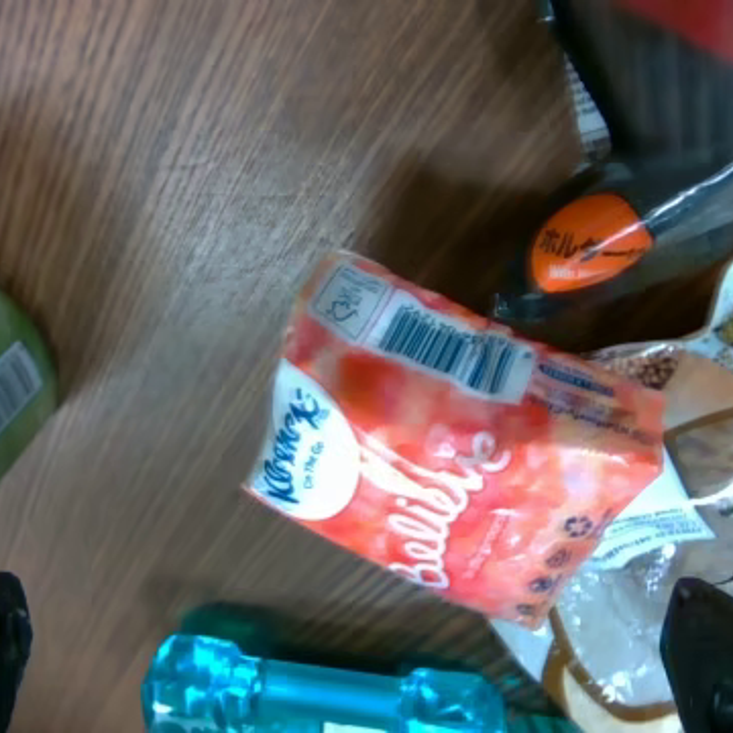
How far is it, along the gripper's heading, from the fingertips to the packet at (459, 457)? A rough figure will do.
about 0.03 m
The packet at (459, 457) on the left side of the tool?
no
